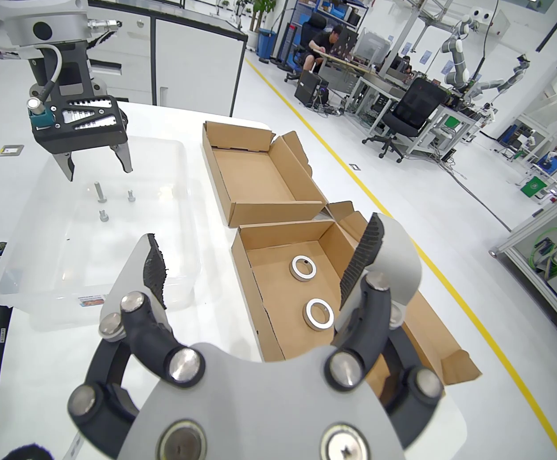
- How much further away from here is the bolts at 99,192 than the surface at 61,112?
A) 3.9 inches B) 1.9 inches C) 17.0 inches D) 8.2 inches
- D
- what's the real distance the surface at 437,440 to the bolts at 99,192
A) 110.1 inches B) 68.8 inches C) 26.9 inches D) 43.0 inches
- C
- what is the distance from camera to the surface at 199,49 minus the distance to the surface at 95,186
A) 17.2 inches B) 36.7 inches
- A
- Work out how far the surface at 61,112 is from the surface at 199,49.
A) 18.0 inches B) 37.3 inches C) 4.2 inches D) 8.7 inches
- B
